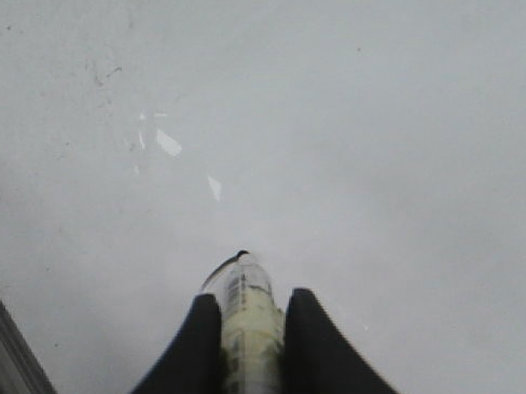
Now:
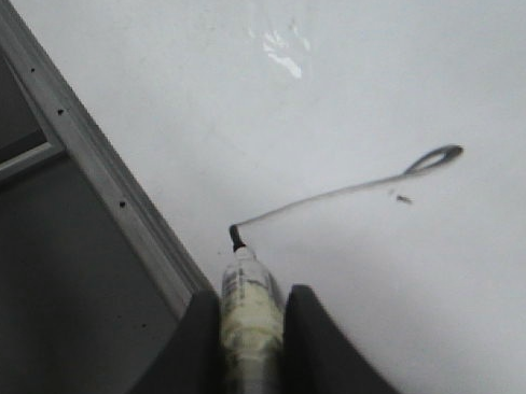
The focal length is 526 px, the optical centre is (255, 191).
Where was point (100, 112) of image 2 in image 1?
out of view
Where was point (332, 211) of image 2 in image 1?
[157, 306]
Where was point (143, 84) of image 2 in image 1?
[1, 186]
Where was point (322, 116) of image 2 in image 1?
[154, 224]
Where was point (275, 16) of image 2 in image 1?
[120, 139]
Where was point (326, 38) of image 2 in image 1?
[159, 160]
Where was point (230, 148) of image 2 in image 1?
[74, 247]
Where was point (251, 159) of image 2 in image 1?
[92, 259]
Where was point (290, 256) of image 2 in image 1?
[120, 347]
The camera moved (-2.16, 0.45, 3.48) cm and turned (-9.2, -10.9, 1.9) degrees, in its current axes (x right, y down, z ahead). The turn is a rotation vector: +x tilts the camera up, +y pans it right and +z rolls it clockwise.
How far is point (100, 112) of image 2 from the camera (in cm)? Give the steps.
Match in image 1: out of view, so can't triangulate
Depth ≈ 22.3 cm
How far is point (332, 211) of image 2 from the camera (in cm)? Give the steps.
Match in image 1: (157, 306)
Lens distortion: small
With the camera's turn undone = (157, 306) rotated by (9.2, 10.9, -1.9) degrees = (262, 220)
Shift in x = 262 − 332 = -70 px
Pixels from centre = 262 − 255 = 7 px
Depth = (focal length × move right − pixels from centre × move ahead) ÷ shift = (526 × (-2.16) − 7 × 3.48) ÷ (-70) = (-1136.16 − 24.36) ÷ (-70) = -1160.52 ÷ (-70) = 16.6 cm
